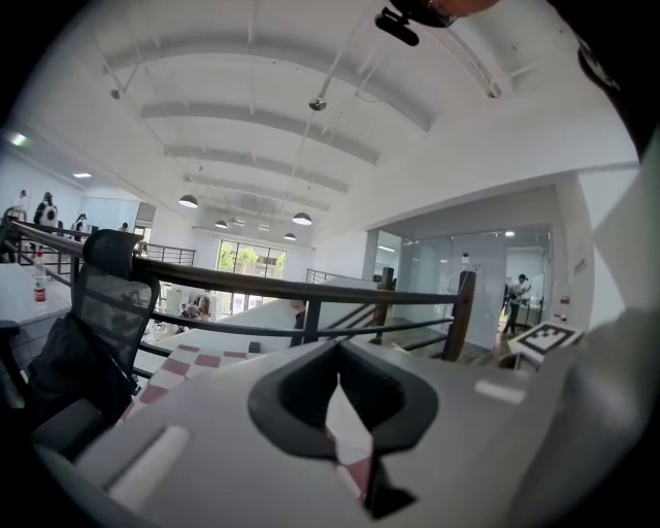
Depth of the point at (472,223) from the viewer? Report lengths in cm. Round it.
245 cm
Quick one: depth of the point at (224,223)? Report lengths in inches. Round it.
190 in
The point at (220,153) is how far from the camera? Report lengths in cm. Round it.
298 cm
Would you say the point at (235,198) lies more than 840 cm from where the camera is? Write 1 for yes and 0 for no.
0
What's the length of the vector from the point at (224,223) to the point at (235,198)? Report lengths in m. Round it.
0.97 m
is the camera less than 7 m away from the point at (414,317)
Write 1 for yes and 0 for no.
1
